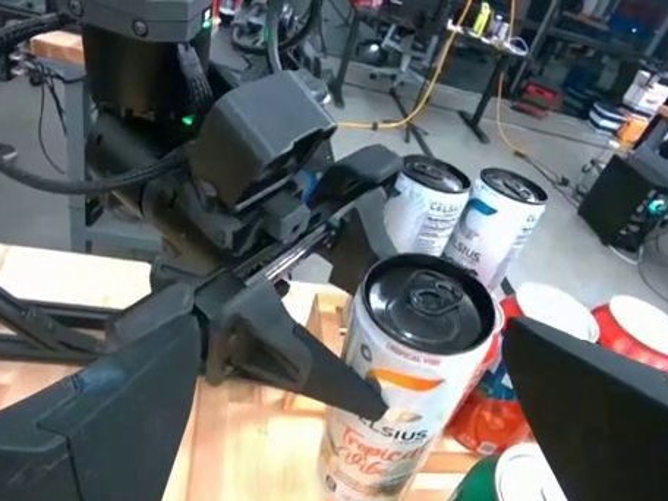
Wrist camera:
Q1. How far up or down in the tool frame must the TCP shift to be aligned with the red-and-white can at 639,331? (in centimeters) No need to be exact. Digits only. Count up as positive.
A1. -10

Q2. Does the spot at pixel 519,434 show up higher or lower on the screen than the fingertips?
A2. Lower.

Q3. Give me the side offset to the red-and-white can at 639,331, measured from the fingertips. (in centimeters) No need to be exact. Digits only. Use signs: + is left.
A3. -20

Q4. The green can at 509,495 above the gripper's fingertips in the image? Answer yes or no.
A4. No.

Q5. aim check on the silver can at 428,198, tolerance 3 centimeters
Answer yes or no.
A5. No.

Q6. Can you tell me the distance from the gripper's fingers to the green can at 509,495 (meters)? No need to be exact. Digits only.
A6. 0.13

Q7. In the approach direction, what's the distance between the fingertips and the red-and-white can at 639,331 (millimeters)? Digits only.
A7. 177

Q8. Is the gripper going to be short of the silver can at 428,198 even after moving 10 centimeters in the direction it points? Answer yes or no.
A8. Yes.

